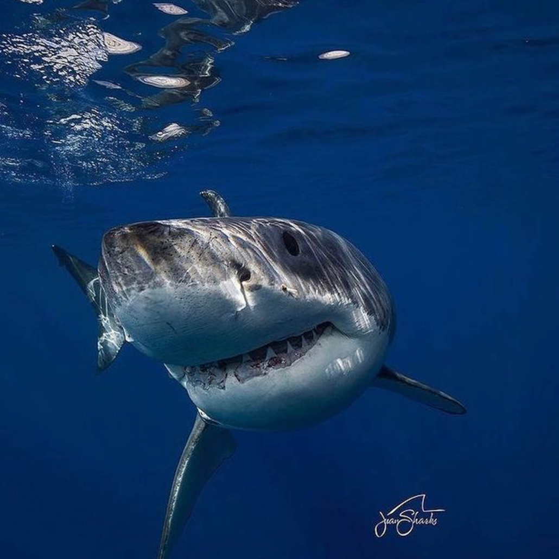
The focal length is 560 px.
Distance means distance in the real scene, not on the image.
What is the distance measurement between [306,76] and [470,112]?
586 cm

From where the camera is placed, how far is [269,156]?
18453 mm

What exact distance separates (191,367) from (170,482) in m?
25.7

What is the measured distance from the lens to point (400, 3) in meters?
9.36

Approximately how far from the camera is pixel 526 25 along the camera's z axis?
1032 centimetres

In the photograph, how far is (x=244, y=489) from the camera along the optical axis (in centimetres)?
2241

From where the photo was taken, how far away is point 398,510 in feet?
48.1

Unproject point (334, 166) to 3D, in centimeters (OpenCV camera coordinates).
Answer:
(206, -423, 2084)

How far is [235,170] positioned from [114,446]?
1184 inches

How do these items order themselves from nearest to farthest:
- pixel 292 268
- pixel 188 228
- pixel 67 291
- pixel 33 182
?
pixel 188 228, pixel 292 268, pixel 33 182, pixel 67 291

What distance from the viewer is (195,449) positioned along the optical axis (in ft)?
15.3

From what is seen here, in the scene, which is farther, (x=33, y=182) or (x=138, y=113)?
(x=33, y=182)

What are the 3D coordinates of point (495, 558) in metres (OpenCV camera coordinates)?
(5.93, 7.66, 15.34)

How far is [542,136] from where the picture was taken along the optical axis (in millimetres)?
19125

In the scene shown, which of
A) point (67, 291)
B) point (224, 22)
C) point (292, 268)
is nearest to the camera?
point (292, 268)

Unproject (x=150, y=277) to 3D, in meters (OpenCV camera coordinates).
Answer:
(-0.45, -0.01, 1.92)

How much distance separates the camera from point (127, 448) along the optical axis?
124ft

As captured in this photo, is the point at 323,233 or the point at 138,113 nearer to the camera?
the point at 323,233

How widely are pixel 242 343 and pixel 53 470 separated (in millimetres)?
35574

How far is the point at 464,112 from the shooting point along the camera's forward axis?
50.6 ft

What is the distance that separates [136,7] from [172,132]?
21.0 ft

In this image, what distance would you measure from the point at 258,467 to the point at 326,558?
19.5 ft

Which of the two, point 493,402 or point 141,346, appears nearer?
point 141,346
